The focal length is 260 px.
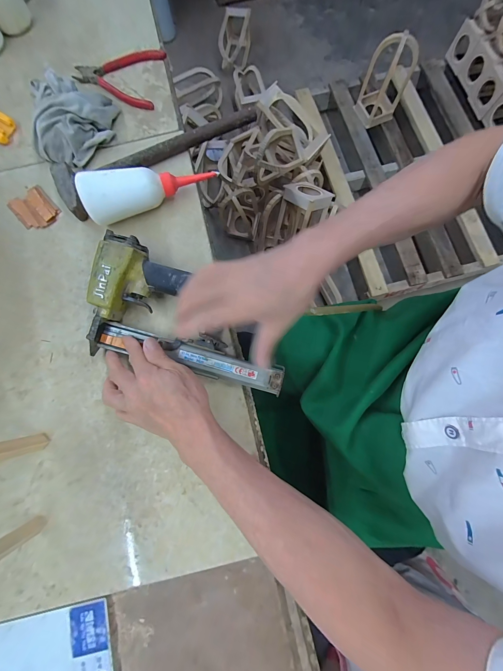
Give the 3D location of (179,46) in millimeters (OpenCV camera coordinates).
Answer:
(-380, -1519, 1378)

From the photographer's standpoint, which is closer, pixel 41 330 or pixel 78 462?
pixel 78 462

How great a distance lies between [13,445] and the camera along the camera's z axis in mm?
288

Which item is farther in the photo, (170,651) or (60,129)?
(60,129)

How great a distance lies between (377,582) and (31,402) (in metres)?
0.418

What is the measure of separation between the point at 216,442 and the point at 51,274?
1.104ft

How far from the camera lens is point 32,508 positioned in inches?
12.34

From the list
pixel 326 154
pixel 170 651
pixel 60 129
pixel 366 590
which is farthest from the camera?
pixel 326 154

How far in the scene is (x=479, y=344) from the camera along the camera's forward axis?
0.702 feet

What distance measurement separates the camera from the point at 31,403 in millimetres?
338

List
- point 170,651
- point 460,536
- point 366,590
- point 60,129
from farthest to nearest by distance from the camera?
point 60,129 > point 170,651 > point 460,536 > point 366,590

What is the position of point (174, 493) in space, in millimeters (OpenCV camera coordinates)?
(-92, 189, 313)

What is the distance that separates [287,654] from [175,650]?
0.123 metres

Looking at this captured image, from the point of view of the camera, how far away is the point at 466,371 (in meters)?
0.223

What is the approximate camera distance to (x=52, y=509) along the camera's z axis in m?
0.313

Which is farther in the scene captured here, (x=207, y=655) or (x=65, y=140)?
(x=65, y=140)

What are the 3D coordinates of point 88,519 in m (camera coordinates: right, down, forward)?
(-0.192, 0.217, 0.309)

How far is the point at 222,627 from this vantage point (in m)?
0.294

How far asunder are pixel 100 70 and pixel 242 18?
1.524 metres

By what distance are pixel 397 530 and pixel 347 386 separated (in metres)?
0.204

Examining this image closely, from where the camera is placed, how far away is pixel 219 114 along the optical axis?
3.949ft

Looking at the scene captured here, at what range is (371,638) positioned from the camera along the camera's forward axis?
181 millimetres

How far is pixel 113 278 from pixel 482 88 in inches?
63.82
